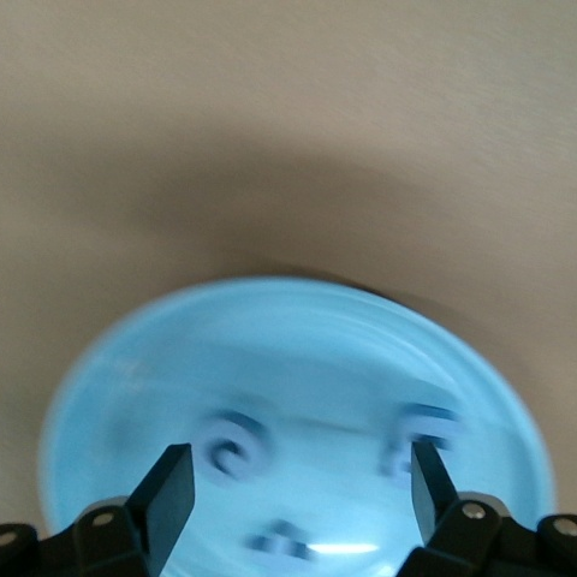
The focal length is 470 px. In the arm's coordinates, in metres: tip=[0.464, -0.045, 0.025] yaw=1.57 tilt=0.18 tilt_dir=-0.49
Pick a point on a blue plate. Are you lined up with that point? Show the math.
Blue plate: pixel (301, 385)
Going straight down, the gripper lands at: (310, 417)
Gap right in the picture ≈ -0.004 m
Gap up in the picture ≈ 0.015 m
Picture right, in the arm's axes = (cos(yaw), sin(yaw)) = (cos(1.57), sin(1.57)) = (0.001, 1.000)
Picture up, in the arm's axes = (-sin(yaw), cos(yaw)) = (-1.000, 0.001)
Move = gap right × picture right + gap up × picture up = -0.004 × (0.001, 1.000) + 0.015 × (-1.000, 0.001) = (-0.015, -0.004) m
Goal = tip + move = (0.464, -0.045) + (-0.015, -0.004) = (0.449, -0.049) m
Distance to move = √((-0.015)² + (-0.004)²) = 0.016 m
Lined up (within 0.02 m)? 0.016 < 0.02, so yes
